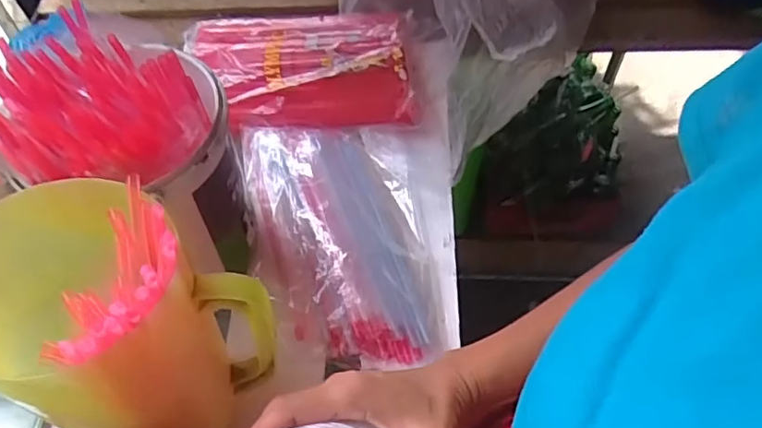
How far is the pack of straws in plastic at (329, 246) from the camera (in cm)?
59.2
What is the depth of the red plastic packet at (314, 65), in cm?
71.8
